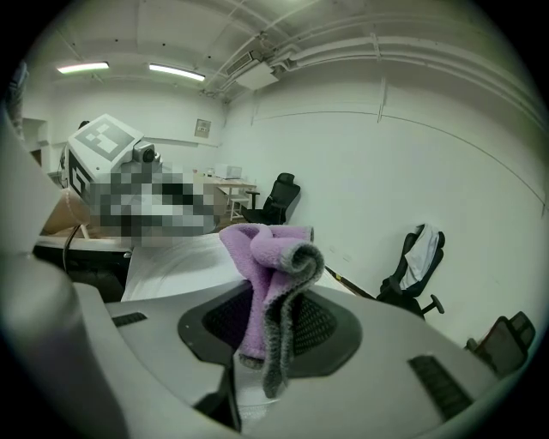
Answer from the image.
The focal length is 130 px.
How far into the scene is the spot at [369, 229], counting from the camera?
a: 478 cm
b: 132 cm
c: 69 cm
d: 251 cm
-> b: 132 cm
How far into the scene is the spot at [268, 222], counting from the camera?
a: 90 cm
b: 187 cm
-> b: 187 cm
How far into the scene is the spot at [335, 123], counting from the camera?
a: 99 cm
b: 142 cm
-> b: 142 cm
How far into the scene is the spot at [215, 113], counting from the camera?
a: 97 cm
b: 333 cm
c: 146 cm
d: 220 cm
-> b: 333 cm
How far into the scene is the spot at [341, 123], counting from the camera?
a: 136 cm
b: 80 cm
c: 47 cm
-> a: 136 cm
